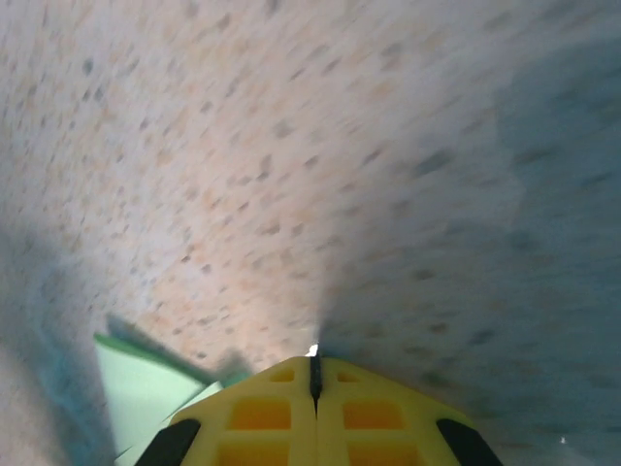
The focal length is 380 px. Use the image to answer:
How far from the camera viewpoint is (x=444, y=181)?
68 millimetres

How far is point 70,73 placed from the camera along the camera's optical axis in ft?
0.40

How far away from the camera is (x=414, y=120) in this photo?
0.225 feet

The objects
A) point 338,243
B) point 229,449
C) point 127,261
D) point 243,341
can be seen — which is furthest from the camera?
point 127,261

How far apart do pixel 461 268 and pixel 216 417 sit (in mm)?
51

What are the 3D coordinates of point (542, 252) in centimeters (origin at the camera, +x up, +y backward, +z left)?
(-0.3, -6.3, -3.8)

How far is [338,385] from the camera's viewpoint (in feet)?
0.25

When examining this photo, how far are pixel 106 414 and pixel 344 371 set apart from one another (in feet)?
0.47

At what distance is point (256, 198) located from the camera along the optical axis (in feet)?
0.30

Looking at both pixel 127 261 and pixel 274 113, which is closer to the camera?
pixel 274 113

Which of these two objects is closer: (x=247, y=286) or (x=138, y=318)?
(x=247, y=286)

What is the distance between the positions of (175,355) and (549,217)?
117 mm

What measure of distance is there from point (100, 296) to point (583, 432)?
15.3 centimetres

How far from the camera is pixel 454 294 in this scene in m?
0.07

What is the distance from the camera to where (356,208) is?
7.9 centimetres

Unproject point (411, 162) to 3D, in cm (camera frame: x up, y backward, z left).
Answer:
(1.4, -7.1, -1.9)

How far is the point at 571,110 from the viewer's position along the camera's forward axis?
2.21 inches
